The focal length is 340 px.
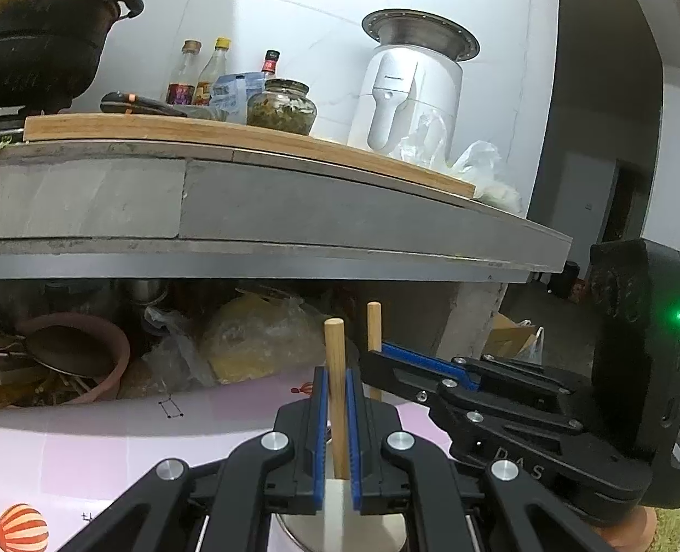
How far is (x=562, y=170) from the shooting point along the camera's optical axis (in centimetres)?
372.5

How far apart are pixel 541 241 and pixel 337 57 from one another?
2.197 feet

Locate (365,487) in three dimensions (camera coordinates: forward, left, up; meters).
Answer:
(0.064, -0.006, -0.047)

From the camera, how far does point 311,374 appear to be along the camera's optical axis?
0.471m

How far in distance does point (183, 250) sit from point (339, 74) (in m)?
0.749

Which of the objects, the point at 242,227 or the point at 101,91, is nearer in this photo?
the point at 242,227

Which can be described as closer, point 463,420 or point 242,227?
point 463,420

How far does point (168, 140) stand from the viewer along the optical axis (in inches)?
7.88

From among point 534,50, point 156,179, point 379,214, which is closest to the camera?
point 156,179

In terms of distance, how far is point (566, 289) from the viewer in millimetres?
3625

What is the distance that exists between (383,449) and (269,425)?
1.094 ft

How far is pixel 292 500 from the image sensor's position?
2.46 inches

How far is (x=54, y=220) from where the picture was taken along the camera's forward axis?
0.545ft

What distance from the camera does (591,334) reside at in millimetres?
2569

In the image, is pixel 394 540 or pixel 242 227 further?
pixel 242 227

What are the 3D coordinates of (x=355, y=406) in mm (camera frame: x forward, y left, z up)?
(96, -5, -39)

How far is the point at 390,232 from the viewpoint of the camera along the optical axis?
11.93 inches

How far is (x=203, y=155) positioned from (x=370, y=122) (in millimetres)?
512

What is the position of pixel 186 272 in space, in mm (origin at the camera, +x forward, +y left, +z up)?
(273, 134, 4)

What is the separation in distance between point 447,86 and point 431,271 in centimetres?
46.0

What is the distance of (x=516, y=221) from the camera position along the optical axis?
0.396 m

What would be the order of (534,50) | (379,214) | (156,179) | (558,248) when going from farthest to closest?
(534,50)
(558,248)
(379,214)
(156,179)

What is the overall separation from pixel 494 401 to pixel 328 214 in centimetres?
19.1
